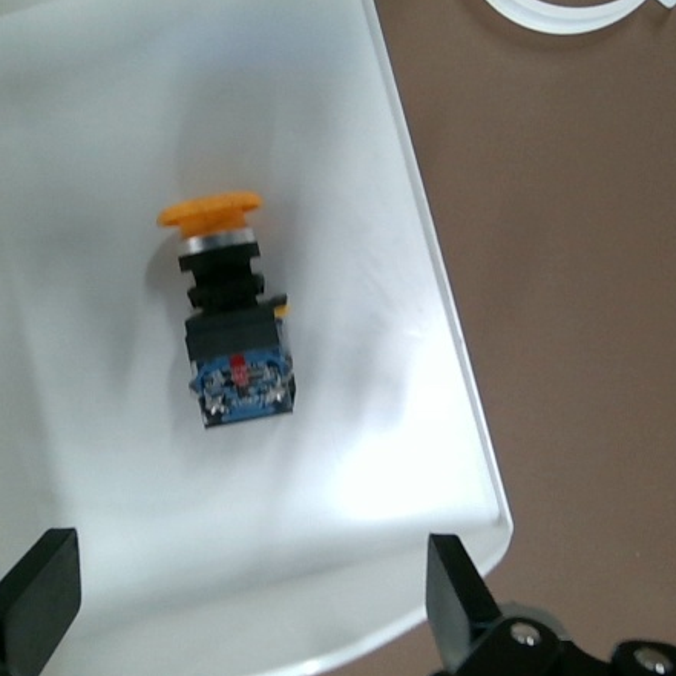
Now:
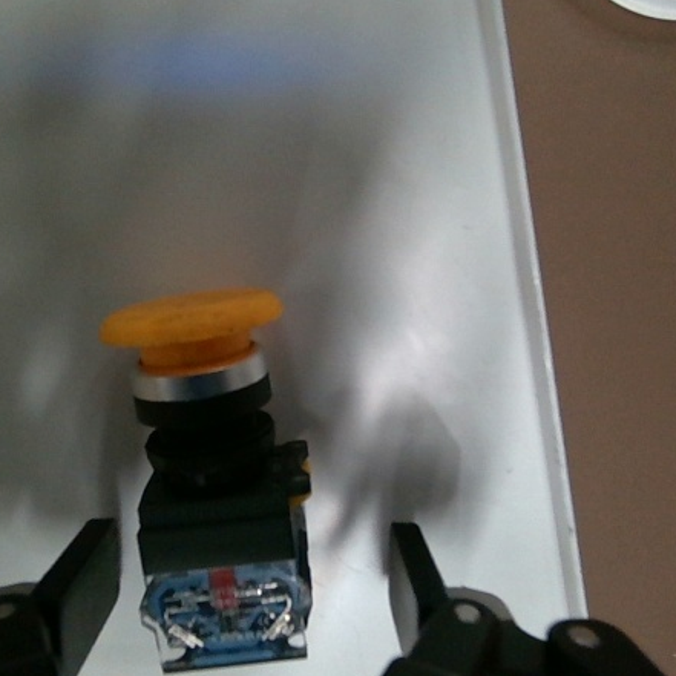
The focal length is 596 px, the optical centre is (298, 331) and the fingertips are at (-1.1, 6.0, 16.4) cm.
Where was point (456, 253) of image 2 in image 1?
[370, 173]
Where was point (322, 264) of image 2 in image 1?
[288, 185]
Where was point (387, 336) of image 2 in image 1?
[331, 230]
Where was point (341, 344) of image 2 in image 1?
[304, 236]
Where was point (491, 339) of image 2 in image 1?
[399, 227]
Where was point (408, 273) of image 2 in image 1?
[341, 188]
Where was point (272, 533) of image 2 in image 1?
[265, 330]
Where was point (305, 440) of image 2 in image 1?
[286, 293]
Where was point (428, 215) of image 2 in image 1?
[350, 150]
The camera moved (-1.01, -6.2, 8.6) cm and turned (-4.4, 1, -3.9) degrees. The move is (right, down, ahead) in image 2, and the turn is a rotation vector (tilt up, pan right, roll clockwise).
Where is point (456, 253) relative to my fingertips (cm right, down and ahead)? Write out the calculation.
Same point in image 1: (370, 173)
Lens distortion: small
With the camera's turn undone = (370, 173) rotated by (4.4, -1, 3.9) degrees = (373, 128)
Disparity in y = 128 - 253 = -125 px
Pixels from centre = 128 - 331 = -203 px
Depth = (focal length × move down - pixels from centre × move ahead) / disparity = (596 × (-6.2) - (-203) × 8.6) / (-125) = (-3695.2 - (-1745.8)) / (-125) = -1949.4 / (-125) = 15.6 cm
Right of the camera = (x - centre x) × depth / focal length = (456 - 298) × 15.6 / 596 = 4.1 cm
Down from the camera = (y - centre y) × depth / focal length = (253 - 331) × 15.6 / 596 = -2.0 cm
Offset = (right, down, depth) - fingertips = (4.1, -2.0, 15.6) - (-1.1, 6.0, 16.4) = (5.2, -8.0, -0.8) cm
Between the fingers? no
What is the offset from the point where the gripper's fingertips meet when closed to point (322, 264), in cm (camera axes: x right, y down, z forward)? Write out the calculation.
Same point in image 1: (288, 185)
Lens distortion: small
With the camera's turn undone = (288, 185) rotated by (4.4, -1, 3.9) degrees = (289, 135)
Disparity in y = 135 - 264 = -129 px
Pixels from centre = 135 - 331 = -196 px
Depth = (focal length × move down - pixels from centre × move ahead) / disparity = (596 × (-6.2) - (-196) × 8.6) / (-129) = (-3695.2 - (-1685.6)) / (-129) = -2009.6 / (-129) = 15.6 cm
Right of the camera = (x - centre x) × depth / focal length = (322 - 298) × 15.6 / 596 = 0.6 cm
Down from the camera = (y - centre y) × depth / focal length = (264 - 331) × 15.6 / 596 = -1.8 cm
Offset = (right, down, depth) - fingertips = (0.6, -1.8, 15.6) - (-1.1, 6.0, 16.4) = (1.7, -7.8, -0.8) cm
Between the fingers? no
